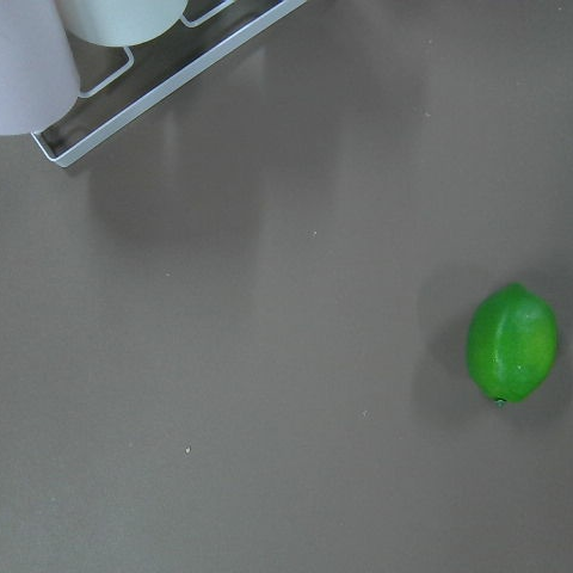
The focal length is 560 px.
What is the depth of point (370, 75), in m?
0.38
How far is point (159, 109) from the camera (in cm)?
38.4
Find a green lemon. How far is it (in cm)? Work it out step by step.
Location: (515, 331)
Endpoints: (474, 380), (548, 306)
Apparent size = sqrt((548 - 474)^2 + (380 - 306)^2) = 105 px
Real size: about 6.3 cm
Distance from the camera = focal length * real size / apparent size = 560 * 6.3 / 105 = 33.6 cm
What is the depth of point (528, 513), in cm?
35.5
